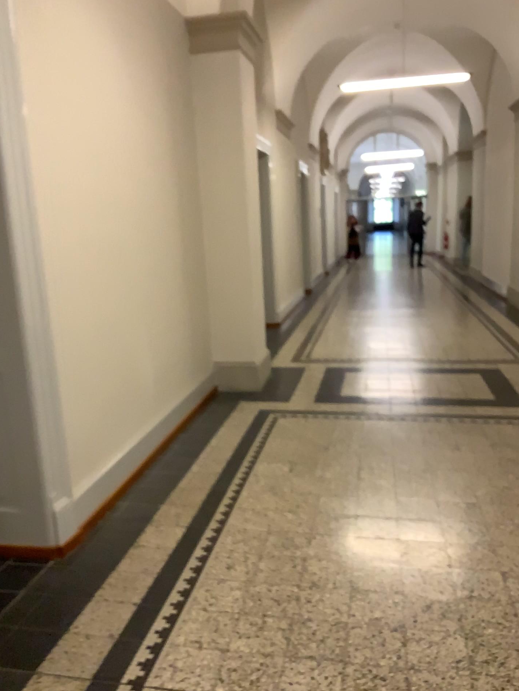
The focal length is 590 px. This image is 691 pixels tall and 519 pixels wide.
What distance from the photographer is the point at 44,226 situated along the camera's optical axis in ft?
8.50

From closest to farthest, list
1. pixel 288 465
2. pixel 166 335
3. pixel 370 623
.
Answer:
pixel 370 623 → pixel 288 465 → pixel 166 335

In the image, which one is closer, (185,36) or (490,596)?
(490,596)

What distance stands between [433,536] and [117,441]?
69.1 inches

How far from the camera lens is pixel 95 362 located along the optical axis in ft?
10.0

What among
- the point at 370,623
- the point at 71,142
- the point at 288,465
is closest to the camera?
the point at 370,623

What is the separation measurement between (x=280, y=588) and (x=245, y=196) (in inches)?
134

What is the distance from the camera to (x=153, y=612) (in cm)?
223

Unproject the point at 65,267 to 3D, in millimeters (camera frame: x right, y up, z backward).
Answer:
(-914, 369, -2770)

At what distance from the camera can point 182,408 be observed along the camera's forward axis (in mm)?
4330

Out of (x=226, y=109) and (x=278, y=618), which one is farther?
(x=226, y=109)

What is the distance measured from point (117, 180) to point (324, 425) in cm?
215

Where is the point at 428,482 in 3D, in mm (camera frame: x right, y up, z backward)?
(919, -746, -3202)

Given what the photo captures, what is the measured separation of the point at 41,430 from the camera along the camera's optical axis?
2.56 metres

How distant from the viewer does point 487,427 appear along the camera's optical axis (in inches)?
157

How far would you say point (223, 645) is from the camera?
6.70 ft

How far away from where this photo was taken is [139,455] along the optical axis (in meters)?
3.53

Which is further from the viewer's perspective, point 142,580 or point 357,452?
point 357,452

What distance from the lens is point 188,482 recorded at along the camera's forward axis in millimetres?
3344

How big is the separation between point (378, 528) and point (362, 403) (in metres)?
1.92

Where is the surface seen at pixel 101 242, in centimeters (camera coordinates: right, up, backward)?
(-85, 55, -315)

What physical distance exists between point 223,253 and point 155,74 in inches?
58.8

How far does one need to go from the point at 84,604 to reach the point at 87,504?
70 cm
